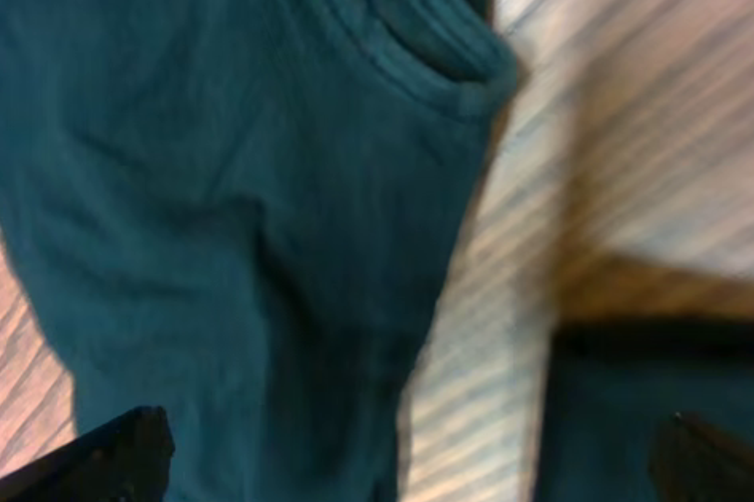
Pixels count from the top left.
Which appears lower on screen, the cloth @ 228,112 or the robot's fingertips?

The robot's fingertips are lower in the photo.

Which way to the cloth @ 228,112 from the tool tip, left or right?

Left, as far as I can tell.

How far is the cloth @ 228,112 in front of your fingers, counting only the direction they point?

The cloth @ 228,112 is 2.8 inches ahead.

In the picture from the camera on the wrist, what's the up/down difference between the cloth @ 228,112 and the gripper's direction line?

Nudge it 1.8 inches up.

